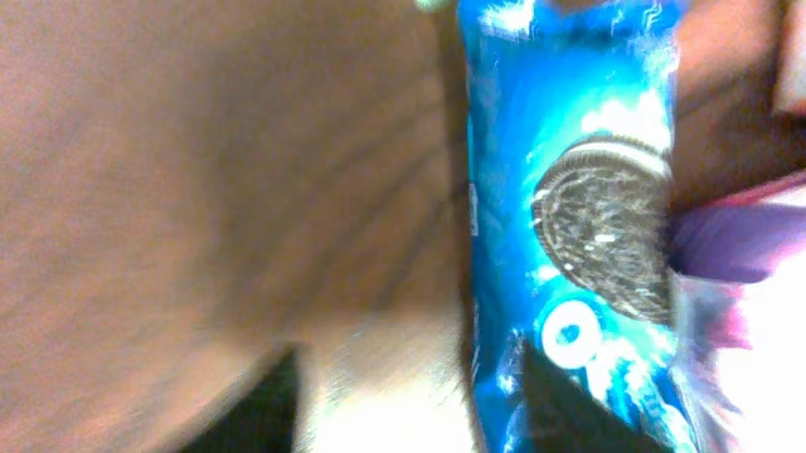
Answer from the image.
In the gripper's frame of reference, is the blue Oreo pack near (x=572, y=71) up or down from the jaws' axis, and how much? up by 6.3 cm
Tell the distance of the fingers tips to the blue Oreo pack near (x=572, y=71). 9.2 cm
